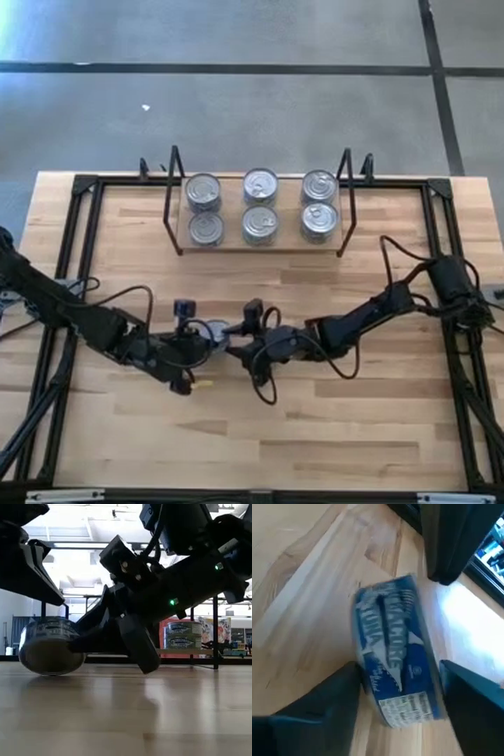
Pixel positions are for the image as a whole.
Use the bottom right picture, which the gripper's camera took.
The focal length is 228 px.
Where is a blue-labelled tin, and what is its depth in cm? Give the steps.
Location: (394, 668)
Opposite edges: (359, 663), (431, 645)
Apparent size = √((431 − 359)² + (663 − 645)²) = 74 px
True size ≈ 3.0 cm
Distance = focal length × true size / apparent size = 228 × 3.0 / 74 = 9.2 cm
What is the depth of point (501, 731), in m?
0.061
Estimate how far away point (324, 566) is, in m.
0.192
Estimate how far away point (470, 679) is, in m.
0.082
